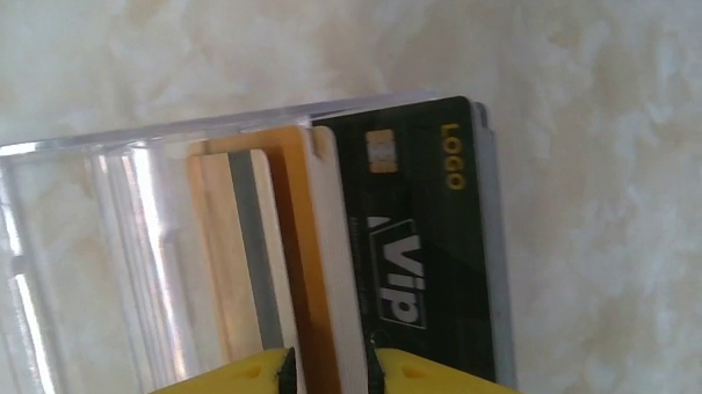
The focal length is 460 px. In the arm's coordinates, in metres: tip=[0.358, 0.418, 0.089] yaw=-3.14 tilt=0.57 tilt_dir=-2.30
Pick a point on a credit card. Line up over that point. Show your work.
Credit card: at (337, 263)
Where the gripper would land: (308, 346)
Error right in the image ≈ 0.005 m
Error up in the image ≈ 0.020 m
Image right, in the arm's axes = (cos(yaw), sin(yaw)) = (cos(-3.14), sin(-3.14)) = (-1.000, -0.002)
Image up, in the arm's axes = (-sin(yaw), cos(yaw)) = (0.002, -1.000)
Move = error right · image right + error up · image up = 0.005 · (-1.000, -0.002) + 0.020 · (0.002, -1.000) = (-0.005, -0.020) m
Target = tip + move = (0.358, 0.418) + (-0.005, -0.020) = (0.353, 0.398) m
Length of the move = √((-0.005)² + (-0.020)²) = 0.021 m
Lined up before moving (within 0.02 m)? 0.021 ≥ 0.02, so no
